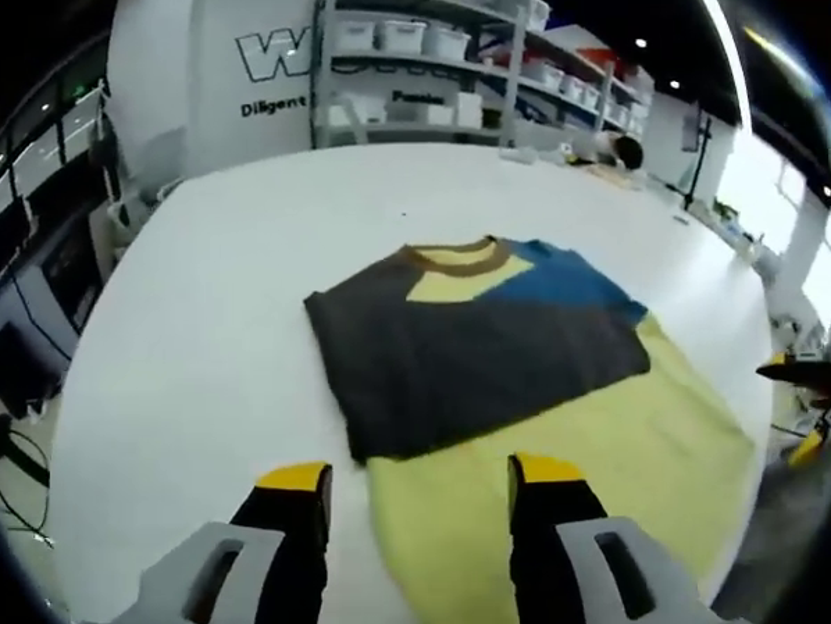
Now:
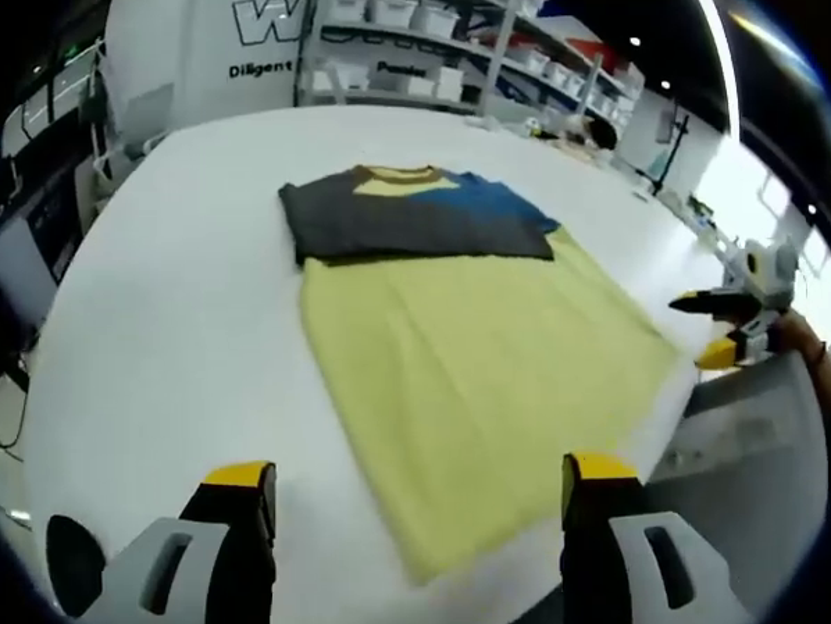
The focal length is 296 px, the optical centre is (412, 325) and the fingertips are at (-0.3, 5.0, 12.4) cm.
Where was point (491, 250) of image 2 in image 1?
[592, 383]
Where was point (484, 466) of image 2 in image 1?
out of view
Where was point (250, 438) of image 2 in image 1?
out of view
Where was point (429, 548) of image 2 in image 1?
out of view
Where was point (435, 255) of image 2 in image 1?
[532, 412]
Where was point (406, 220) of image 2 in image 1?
[487, 350]
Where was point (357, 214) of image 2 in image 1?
[423, 346]
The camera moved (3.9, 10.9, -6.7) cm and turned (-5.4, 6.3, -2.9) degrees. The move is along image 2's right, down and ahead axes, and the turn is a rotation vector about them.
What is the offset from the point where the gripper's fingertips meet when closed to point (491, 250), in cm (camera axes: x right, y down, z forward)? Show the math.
Match in image 1: (592, 383)
Lens distortion: too large to triangulate
Depth by eye ≈ 28.8 cm
Right of the camera ≈ 8.1 cm
Down from the camera ≈ -7.7 cm
Offset = (right, down, depth) − fingertips = (8.1, -7.7, 28.8) − (-0.3, 5.0, 12.4) = (8.4, -12.7, 16.4) cm
If I closed now, would that point be between the fingertips? no
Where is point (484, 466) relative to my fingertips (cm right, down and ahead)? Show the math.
Match in image 1: out of view, so can't triangulate
Depth by eye ≈ 15.2 cm
Right of the camera ≈ 4.1 cm
Down from the camera ≈ 8.0 cm
Offset = (right, down, depth) − fingertips = (4.1, 8.0, 15.2) − (-0.3, 5.0, 12.4) = (4.4, 3.0, 2.8) cm
If I closed now, would that point be between the fingertips? no
